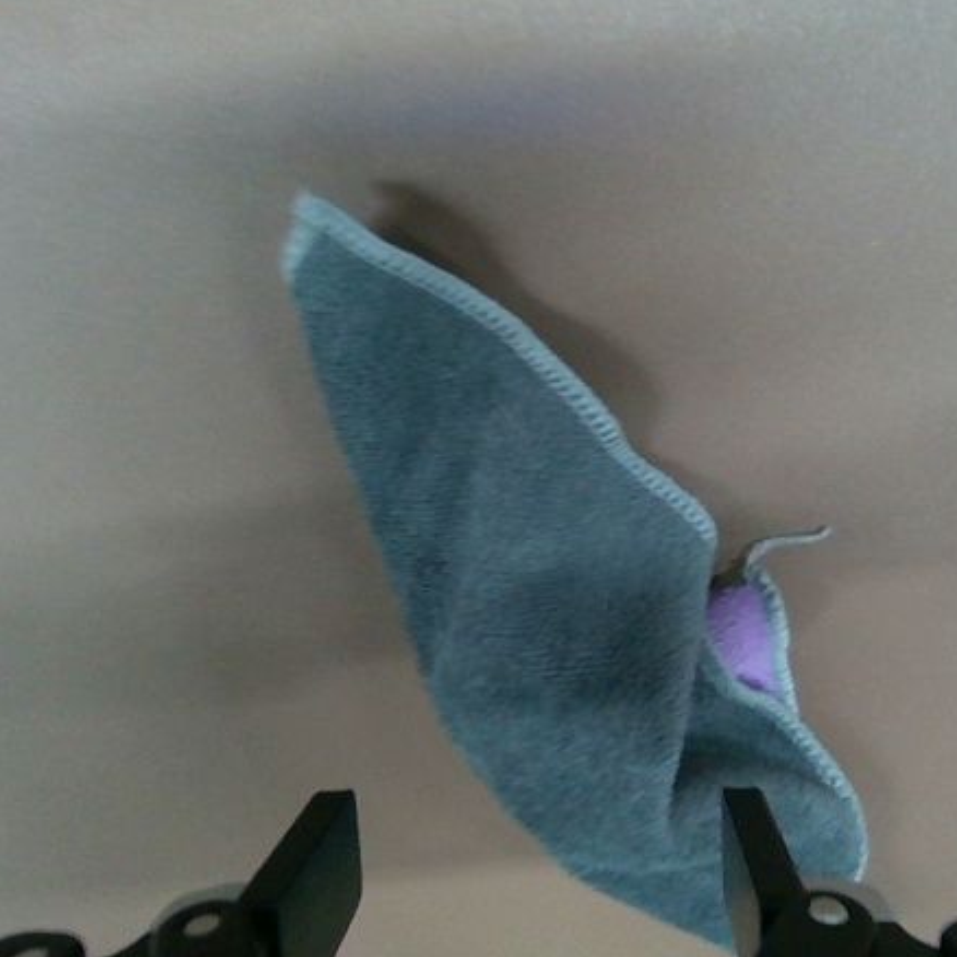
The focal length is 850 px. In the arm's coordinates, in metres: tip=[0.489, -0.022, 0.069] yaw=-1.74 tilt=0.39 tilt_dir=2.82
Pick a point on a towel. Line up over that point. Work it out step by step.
Towel: pixel (608, 691)
Where the gripper would land: (564, 648)
Error right in the image ≈ 0.010 m
Error up in the image ≈ -0.011 m
Image right, in the arm's axes = (cos(yaw), sin(yaw)) = (cos(-1.74), sin(-1.74)) = (-0.168, -0.986)
Image up, in the arm's axes = (-sin(yaw), cos(yaw)) = (0.986, -0.168)
Move = error right · image right + error up · image up = 0.010 · (-0.168, -0.986) + (-0.011) · (0.986, -0.168) = (-0.013, -0.008) m
Goal = tip + move = (0.489, -0.022) + (-0.013, -0.008) = (0.476, -0.030) m
Length of the move = √((-0.013)² + (-0.008)²) = 0.015 m
Lined up before the move (within 0.02 m)? 0.015 < 0.02, so yes
